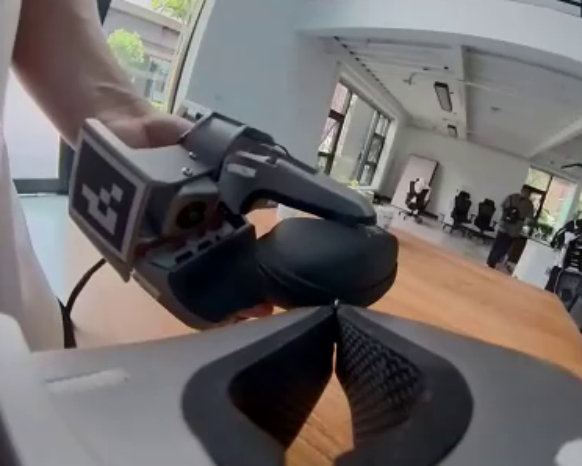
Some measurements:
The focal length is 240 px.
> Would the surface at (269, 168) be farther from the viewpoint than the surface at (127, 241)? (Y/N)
Y.
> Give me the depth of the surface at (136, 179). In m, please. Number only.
0.10
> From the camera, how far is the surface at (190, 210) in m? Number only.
0.12
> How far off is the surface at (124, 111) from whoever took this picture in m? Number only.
0.13
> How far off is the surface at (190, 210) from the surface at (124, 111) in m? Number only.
0.08
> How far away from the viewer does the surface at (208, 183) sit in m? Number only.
0.13
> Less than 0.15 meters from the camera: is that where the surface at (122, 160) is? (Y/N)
Y.
